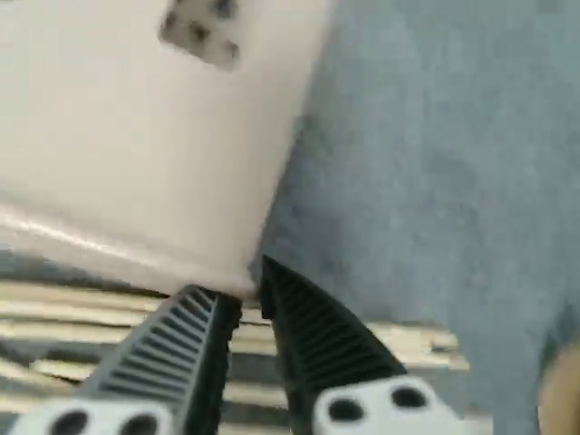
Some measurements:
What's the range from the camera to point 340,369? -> 3.4 in
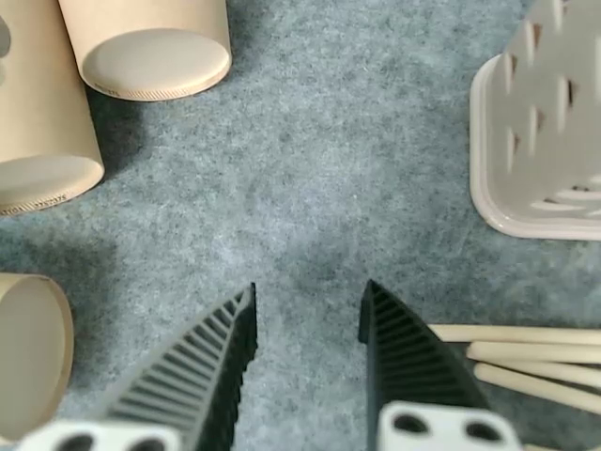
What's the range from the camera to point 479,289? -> 6.1 in
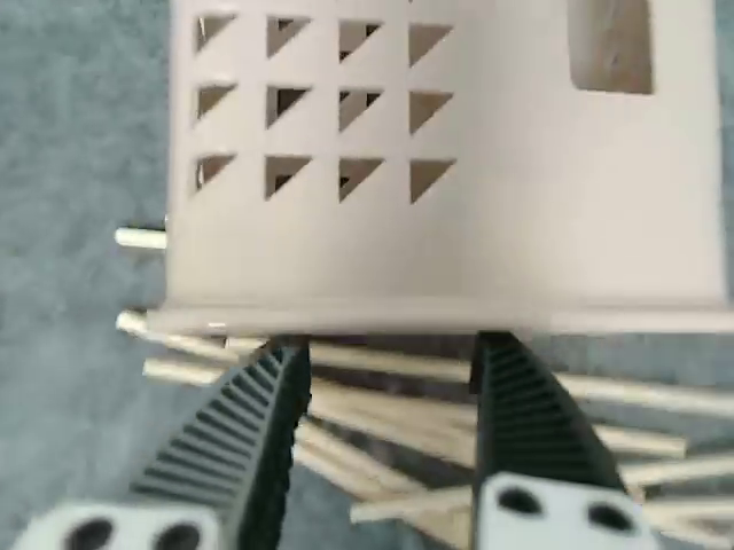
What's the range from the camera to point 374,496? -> 6.3 in
